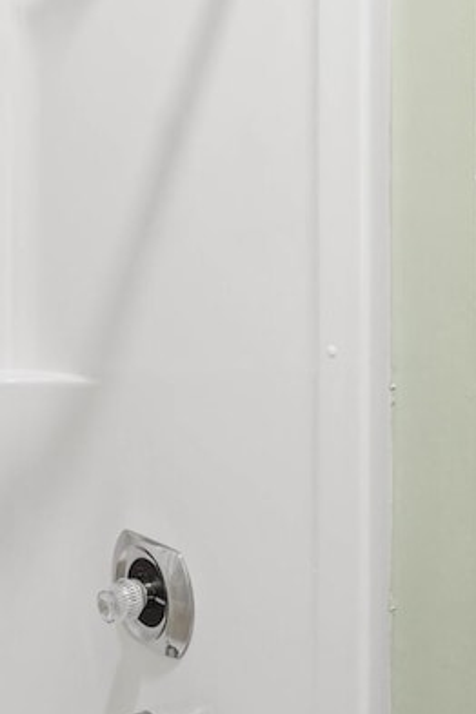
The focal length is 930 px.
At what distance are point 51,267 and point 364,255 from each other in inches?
24.1

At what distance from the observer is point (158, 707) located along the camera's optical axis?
1125mm

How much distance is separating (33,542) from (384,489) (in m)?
0.64

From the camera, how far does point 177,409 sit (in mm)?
1082

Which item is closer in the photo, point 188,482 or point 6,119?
point 188,482

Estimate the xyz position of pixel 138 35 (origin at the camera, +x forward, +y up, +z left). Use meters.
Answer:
(1.12, 0.40, 0.12)

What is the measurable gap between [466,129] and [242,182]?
0.26m

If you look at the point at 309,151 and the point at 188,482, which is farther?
the point at 188,482

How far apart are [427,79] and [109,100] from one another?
0.51m

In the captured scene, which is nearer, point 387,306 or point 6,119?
point 387,306

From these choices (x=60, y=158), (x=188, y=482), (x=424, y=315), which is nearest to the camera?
(x=424, y=315)

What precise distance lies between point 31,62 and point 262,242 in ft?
1.96

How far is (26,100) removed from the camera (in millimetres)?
1340

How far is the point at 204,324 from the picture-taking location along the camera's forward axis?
3.39 feet

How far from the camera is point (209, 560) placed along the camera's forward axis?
3.40ft

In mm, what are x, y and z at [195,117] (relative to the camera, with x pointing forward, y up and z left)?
(1034, 273, 49)

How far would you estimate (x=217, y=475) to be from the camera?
3.36 feet

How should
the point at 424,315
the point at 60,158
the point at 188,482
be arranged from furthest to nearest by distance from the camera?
1. the point at 60,158
2. the point at 188,482
3. the point at 424,315

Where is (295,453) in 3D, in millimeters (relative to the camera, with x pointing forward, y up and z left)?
(915, -91, -53)

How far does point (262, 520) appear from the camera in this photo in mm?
960

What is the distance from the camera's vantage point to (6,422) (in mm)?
1273

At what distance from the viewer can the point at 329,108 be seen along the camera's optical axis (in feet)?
2.78

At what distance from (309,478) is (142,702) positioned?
44 cm
